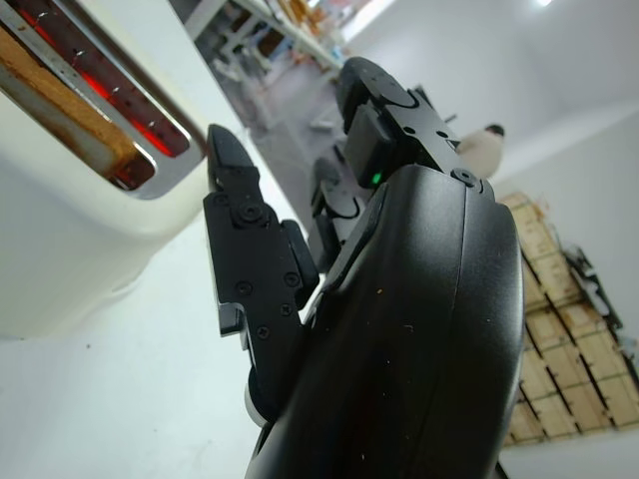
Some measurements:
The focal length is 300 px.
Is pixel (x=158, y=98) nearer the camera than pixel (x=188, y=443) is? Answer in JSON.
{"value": true}
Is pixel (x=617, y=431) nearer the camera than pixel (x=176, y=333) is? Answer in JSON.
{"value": false}
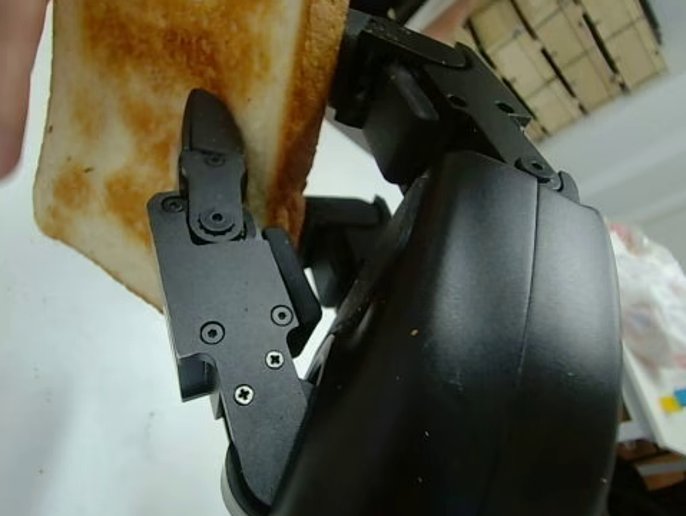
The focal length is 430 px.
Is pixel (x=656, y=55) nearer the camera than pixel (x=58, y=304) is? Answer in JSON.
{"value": false}
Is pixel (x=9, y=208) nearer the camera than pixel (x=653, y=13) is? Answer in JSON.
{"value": true}
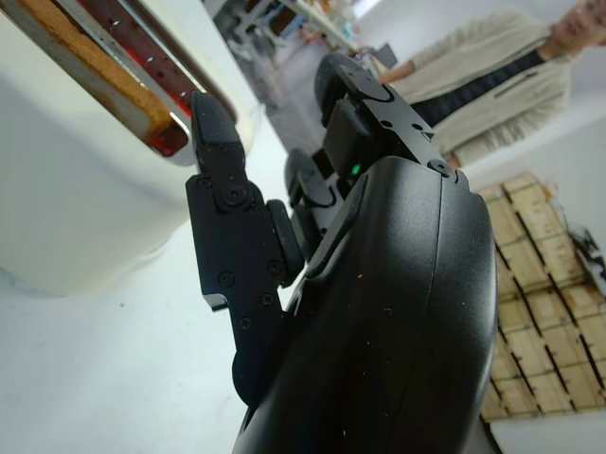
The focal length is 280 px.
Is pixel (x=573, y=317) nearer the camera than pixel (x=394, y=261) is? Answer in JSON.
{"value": false}
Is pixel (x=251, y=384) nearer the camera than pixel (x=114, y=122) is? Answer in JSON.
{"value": true}
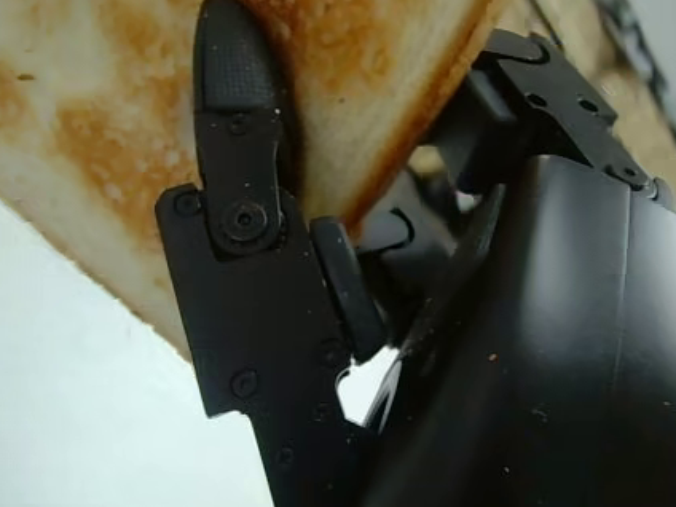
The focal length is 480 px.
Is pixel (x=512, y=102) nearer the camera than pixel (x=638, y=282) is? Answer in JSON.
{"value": false}
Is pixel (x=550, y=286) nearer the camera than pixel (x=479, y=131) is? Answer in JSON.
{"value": true}
